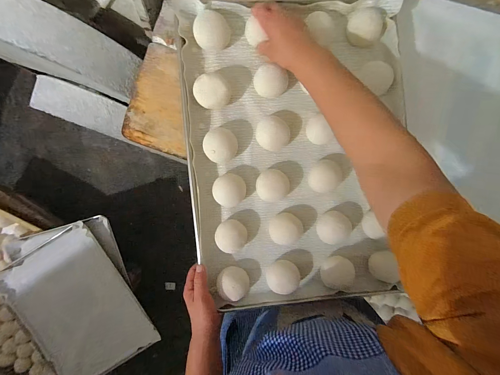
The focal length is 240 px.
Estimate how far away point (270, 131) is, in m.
0.446
